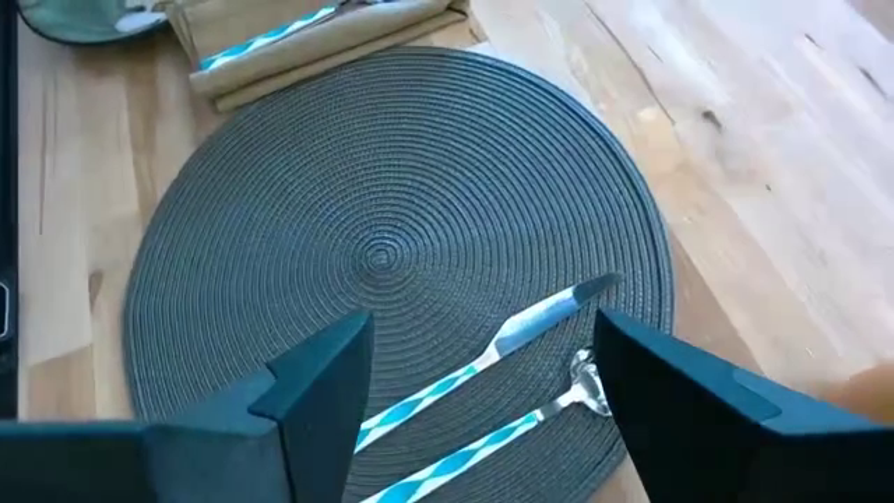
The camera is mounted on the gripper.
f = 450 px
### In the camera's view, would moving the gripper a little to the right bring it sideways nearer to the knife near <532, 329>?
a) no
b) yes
b

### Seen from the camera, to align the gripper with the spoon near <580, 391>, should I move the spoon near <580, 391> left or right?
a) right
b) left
b

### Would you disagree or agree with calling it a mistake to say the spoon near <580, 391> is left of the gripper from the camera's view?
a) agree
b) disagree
a

